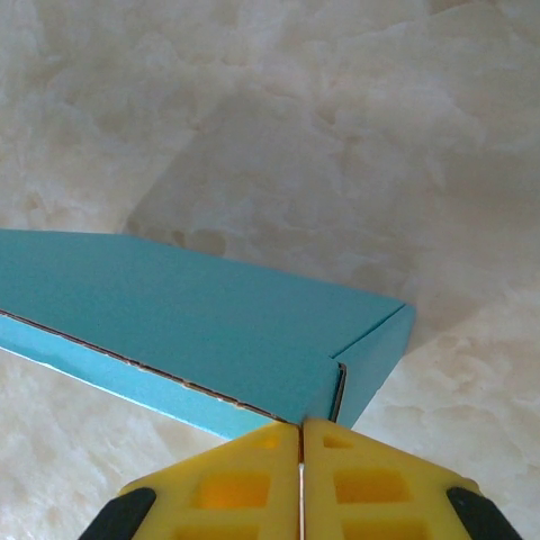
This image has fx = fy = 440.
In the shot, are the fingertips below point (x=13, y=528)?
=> no
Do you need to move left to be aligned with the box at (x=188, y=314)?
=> yes
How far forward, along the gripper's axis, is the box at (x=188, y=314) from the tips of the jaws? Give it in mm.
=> 45 mm
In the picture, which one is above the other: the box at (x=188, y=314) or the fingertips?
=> the box at (x=188, y=314)
